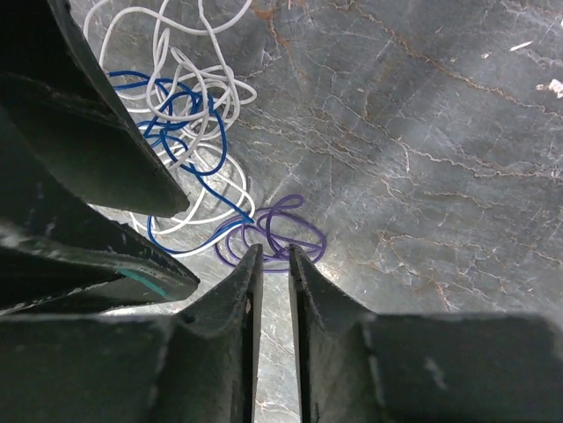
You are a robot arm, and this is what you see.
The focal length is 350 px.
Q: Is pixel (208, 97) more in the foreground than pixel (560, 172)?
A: no
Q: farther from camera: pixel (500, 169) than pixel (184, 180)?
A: no
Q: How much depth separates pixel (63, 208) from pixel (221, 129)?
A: The gap is 11.5cm.
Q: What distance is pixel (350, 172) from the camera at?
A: 17.5cm from the camera.
